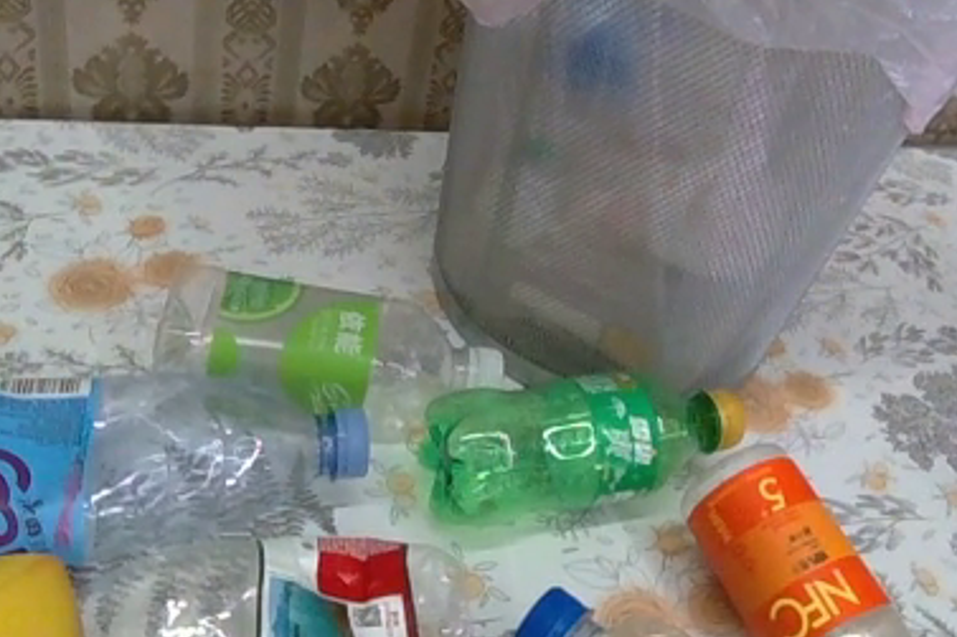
Operator: Looking across the image horizontally, which side of the orange-labelled bottle at (826,625) are the gripper fingers on?
Options: left | right
Robot: left
Operator: Does pushing the gripper 31 cm ahead make its fingertips undershoot the blue cap at (554,617)?
Options: No | Yes
Robot: No
Operator: Would advancing the gripper 10 cm along its pointing direction carry the fingertips beyond the point level with the orange-labelled bottle at (826,625)?
Options: Yes | No
Robot: No
Operator: Camera directions only: what left/right, up/down and forward/back move takes the glossy green bottle at (572,445) to the blue cap at (554,617)?
Options: left by 0.8 cm / down by 5.4 cm / back by 6.2 cm | left by 0.8 cm / up by 5.4 cm / back by 6.2 cm
Robot: left by 0.8 cm / down by 5.4 cm / back by 6.2 cm
Operator: Measured from the orange-labelled bottle at (826,625), is the glossy green bottle at (572,445) up or down in the camera frame?
Options: down | up
Robot: up
